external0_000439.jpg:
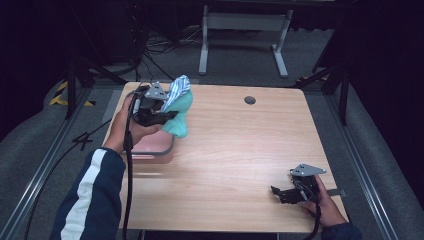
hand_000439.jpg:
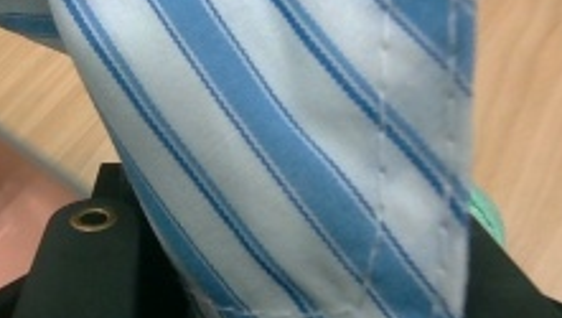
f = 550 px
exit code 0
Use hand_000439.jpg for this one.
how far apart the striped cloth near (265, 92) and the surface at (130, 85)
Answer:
~1.6 centimeters
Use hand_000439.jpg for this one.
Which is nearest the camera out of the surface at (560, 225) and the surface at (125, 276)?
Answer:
the surface at (125, 276)
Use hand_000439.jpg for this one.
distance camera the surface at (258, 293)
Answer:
That's 6.8 centimeters.
